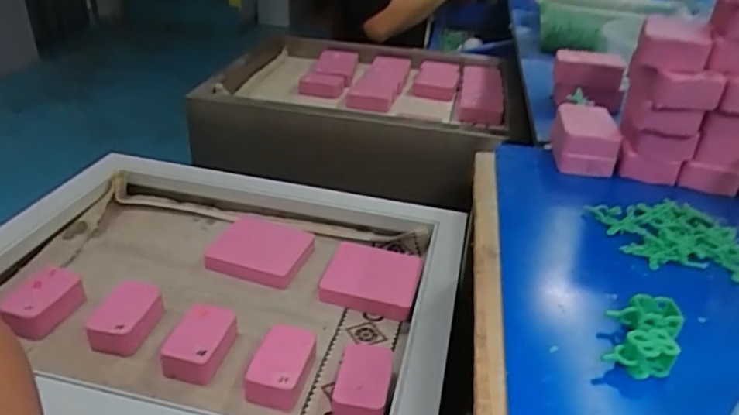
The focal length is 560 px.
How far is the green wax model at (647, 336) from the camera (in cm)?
29.9
